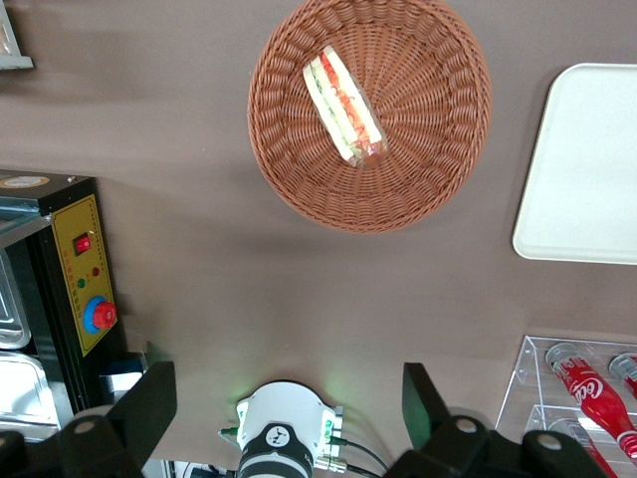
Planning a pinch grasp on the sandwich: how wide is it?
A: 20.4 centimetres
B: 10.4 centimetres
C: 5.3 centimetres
C
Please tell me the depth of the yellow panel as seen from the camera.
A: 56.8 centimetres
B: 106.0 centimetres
A
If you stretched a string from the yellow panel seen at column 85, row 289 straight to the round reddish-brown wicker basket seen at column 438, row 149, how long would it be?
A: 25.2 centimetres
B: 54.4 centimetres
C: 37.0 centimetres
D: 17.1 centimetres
B
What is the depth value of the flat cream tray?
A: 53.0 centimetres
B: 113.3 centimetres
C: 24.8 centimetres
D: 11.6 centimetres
A
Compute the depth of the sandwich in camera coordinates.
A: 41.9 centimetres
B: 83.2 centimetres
A
